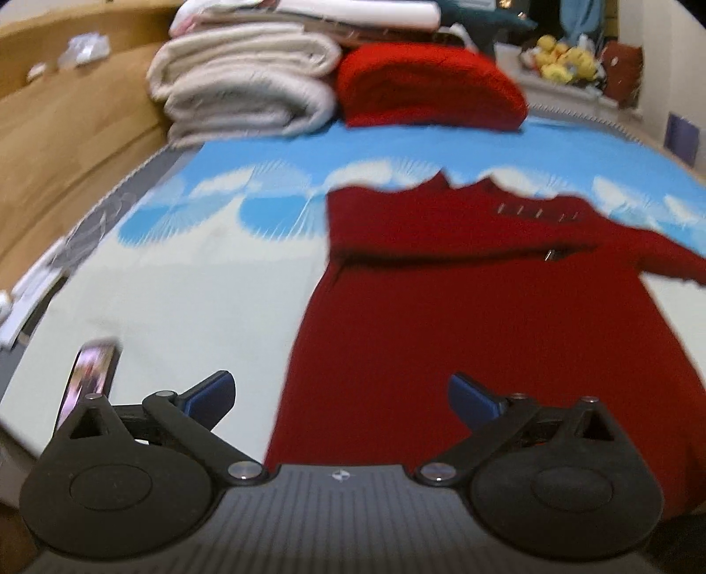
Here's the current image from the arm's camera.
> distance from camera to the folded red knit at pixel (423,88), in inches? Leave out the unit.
30.3
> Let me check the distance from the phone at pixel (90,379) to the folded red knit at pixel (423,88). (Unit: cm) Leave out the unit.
98.0
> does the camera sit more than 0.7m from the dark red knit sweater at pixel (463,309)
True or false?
False
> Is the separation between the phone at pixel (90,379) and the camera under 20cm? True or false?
False
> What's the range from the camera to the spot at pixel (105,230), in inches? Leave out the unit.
22.8
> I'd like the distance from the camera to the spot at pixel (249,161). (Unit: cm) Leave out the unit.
74.2
